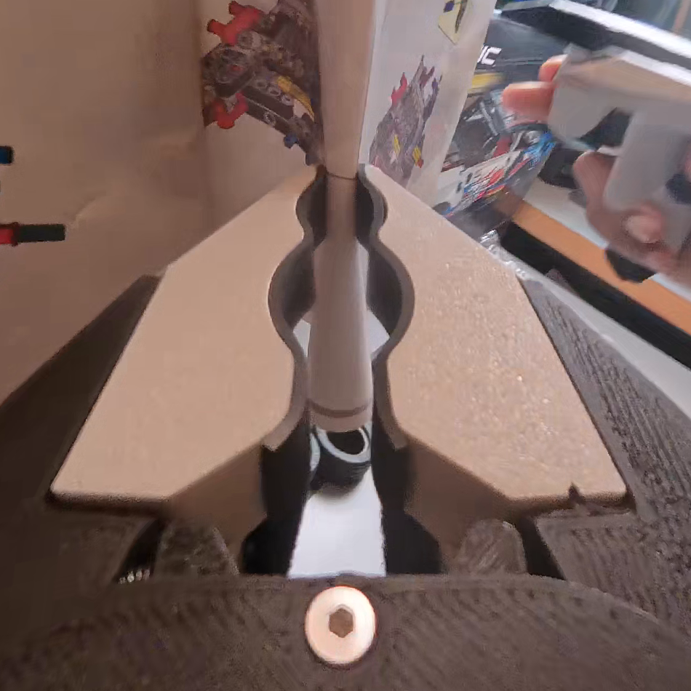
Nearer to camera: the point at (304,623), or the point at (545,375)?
point at (304,623)
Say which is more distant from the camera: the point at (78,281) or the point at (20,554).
point at (78,281)
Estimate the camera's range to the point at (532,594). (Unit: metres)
0.058
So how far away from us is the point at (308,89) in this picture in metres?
0.161
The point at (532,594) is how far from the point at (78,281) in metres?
0.128
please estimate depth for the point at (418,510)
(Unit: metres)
0.079
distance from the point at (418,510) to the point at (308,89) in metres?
0.127
